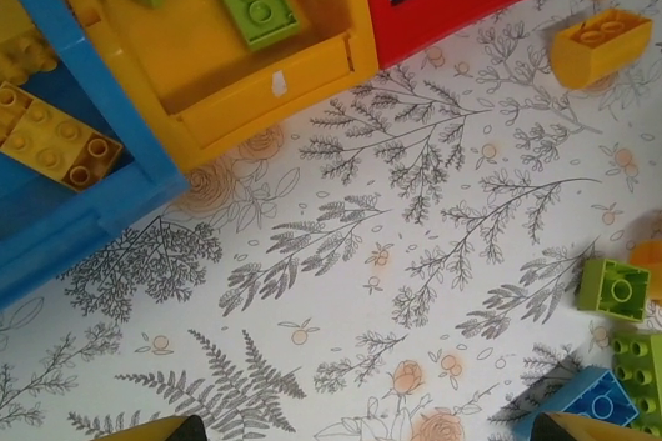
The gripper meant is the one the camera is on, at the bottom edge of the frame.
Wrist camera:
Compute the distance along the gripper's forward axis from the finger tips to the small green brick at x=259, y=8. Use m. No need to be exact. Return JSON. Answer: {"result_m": 0.24}
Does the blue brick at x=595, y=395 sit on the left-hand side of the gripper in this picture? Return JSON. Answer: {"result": false}
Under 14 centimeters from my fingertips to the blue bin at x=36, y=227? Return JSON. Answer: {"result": false}
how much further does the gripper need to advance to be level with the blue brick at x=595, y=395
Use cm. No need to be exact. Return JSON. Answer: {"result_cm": 14}
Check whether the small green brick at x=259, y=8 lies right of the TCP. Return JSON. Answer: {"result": false}
